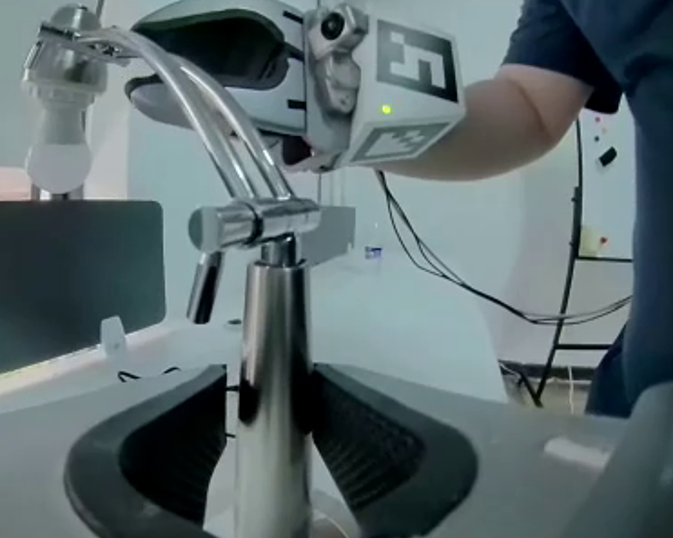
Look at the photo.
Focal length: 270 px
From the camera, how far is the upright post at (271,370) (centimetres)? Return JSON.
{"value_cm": 10.0}

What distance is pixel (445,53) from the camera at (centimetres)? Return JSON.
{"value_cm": 14.5}

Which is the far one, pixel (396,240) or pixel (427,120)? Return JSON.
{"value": "pixel (396,240)"}

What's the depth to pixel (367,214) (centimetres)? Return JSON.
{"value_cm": 152.0}

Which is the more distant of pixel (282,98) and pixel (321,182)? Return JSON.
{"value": "pixel (321,182)"}

